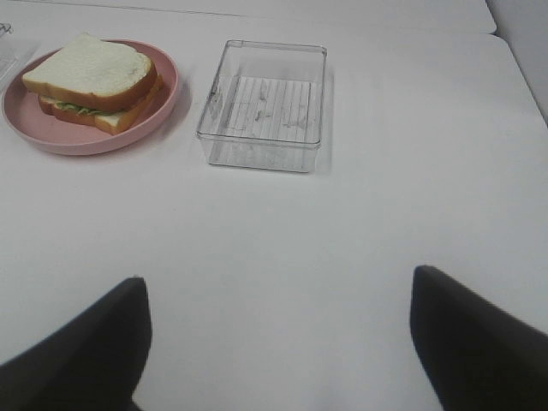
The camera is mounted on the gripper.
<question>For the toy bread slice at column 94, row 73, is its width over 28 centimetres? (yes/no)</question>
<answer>no</answer>
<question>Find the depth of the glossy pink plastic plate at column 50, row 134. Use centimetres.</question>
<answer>around 50.0 centimetres</answer>
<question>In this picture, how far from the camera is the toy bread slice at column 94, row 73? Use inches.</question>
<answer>around 19.5 inches</answer>
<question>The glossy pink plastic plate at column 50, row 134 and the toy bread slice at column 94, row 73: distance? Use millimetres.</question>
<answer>around 88 millimetres</answer>
